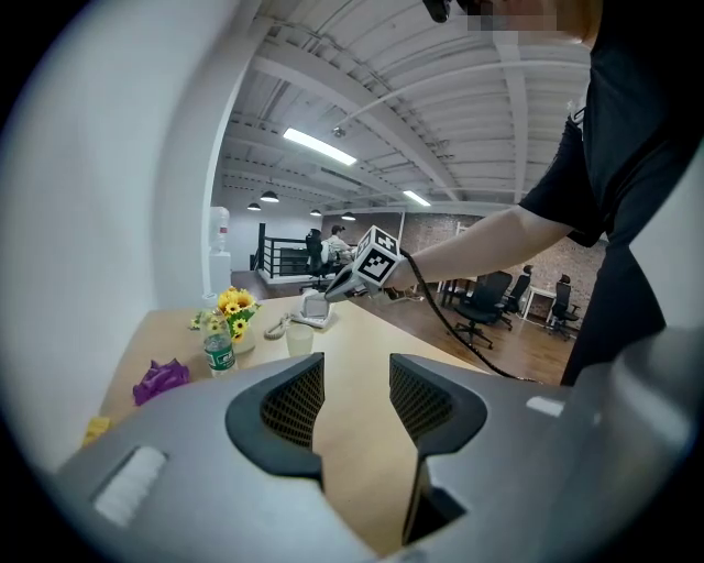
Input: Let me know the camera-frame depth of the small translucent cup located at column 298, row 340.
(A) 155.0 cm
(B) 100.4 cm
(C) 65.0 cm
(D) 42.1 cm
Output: D
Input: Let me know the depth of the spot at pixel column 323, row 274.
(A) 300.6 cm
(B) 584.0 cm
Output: A
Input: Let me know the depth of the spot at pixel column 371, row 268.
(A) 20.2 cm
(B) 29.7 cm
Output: B
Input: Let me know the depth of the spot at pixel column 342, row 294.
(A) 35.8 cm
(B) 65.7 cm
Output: A
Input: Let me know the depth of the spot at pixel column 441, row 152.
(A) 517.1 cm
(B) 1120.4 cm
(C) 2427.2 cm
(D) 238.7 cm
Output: D
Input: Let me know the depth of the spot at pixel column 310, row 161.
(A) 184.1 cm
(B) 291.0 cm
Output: B
